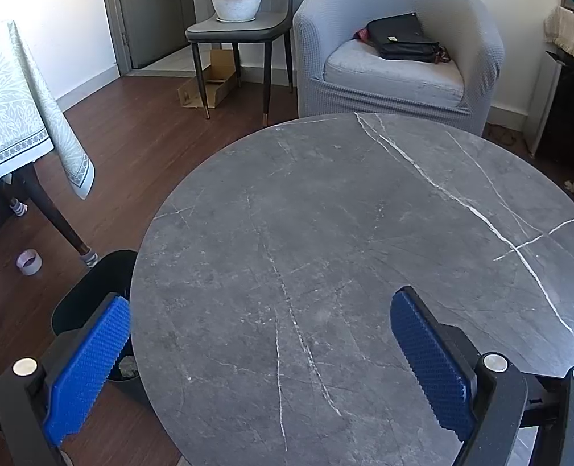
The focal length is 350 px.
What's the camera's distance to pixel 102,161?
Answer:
131.9 cm
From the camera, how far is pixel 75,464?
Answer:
52.5 cm
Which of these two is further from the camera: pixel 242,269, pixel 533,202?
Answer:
Pixel 533,202
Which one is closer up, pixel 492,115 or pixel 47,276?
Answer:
Pixel 47,276
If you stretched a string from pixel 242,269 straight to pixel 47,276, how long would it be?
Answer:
92.9 cm
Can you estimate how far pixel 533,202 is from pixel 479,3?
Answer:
111.1 cm
